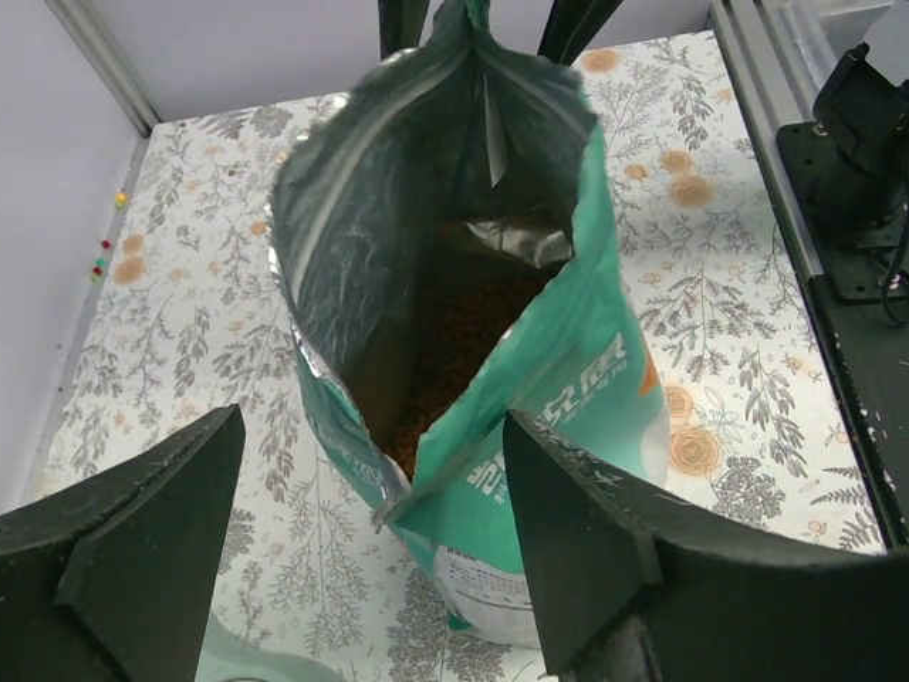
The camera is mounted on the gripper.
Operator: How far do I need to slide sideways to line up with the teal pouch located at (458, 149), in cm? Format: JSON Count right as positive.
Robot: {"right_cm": 3.1}
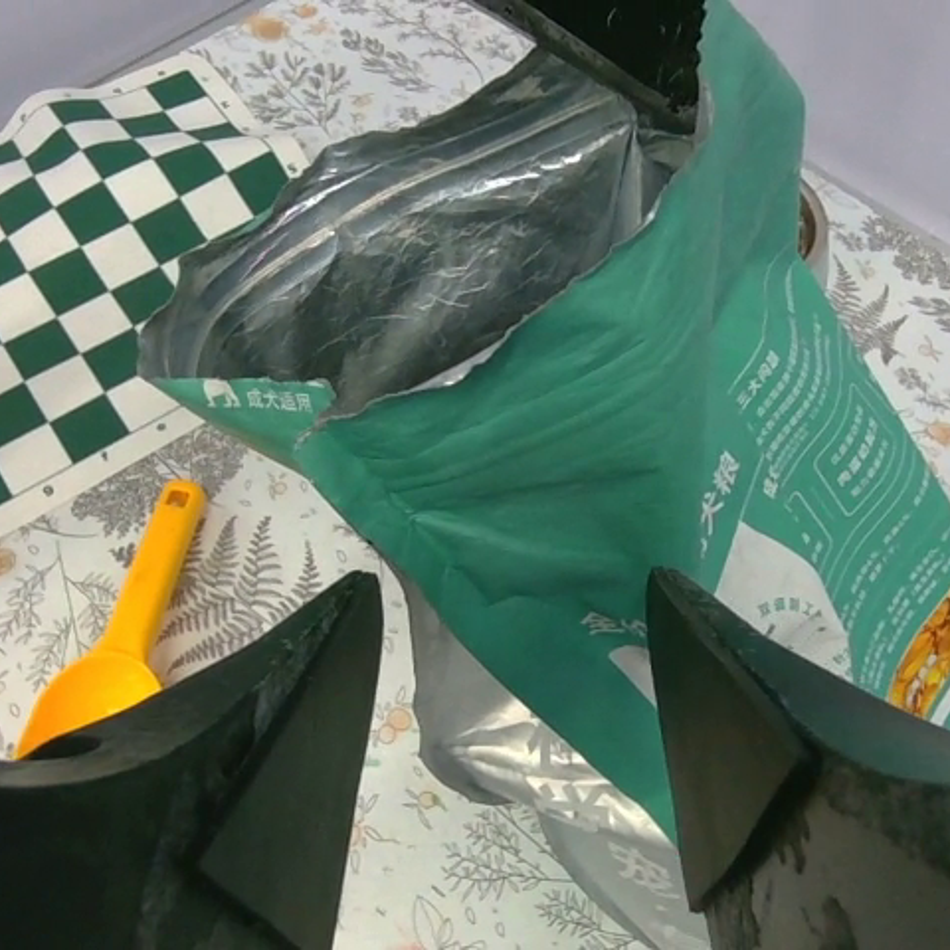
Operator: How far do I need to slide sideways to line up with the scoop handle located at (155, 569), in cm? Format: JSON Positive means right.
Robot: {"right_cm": -18.9}
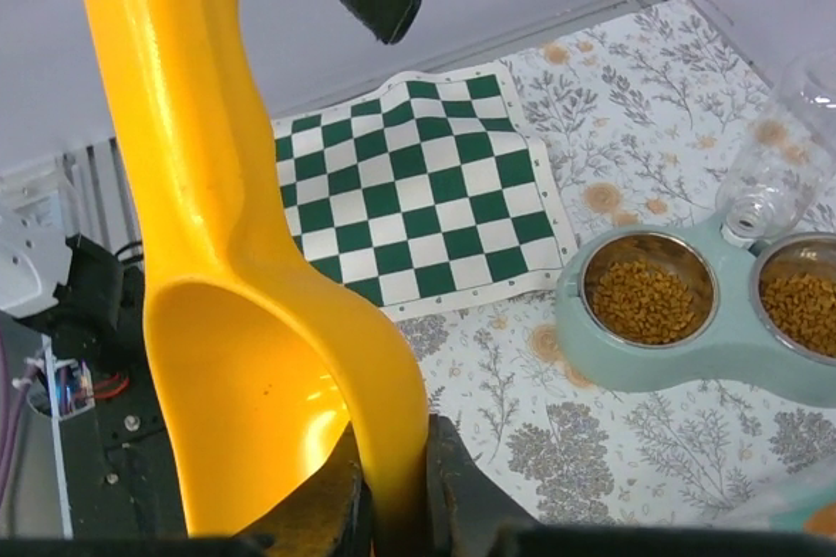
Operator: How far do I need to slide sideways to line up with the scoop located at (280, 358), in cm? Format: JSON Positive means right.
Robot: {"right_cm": -2.8}
